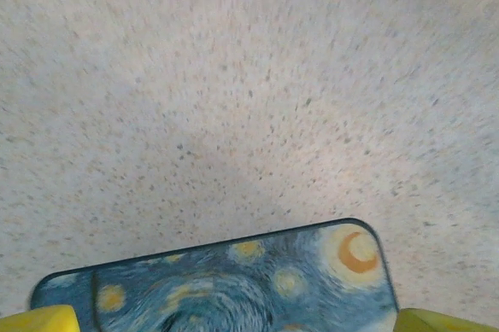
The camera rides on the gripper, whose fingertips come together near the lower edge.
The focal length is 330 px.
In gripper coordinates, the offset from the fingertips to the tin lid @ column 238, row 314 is 0.002 meters right, 0.044 meters down and 0.047 meters forward.
